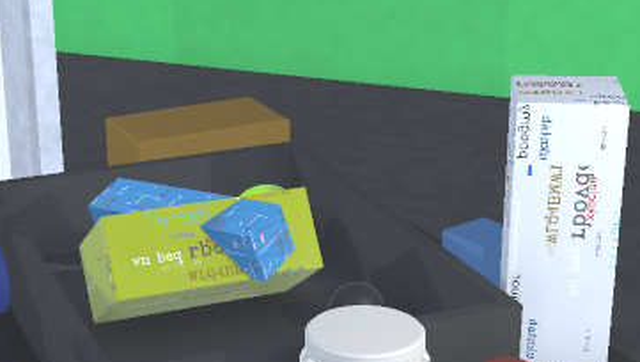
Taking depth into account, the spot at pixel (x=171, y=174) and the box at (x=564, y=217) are 40.7 cm apart.
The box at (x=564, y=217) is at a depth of 101.9 cm.
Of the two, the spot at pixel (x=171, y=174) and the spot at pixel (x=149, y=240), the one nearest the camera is the spot at pixel (x=149, y=240).
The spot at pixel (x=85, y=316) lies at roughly 114.2 cm from the camera.
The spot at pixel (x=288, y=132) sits 265.1 cm from the camera.
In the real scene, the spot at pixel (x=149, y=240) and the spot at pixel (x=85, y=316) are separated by 11.6 cm, point to point.
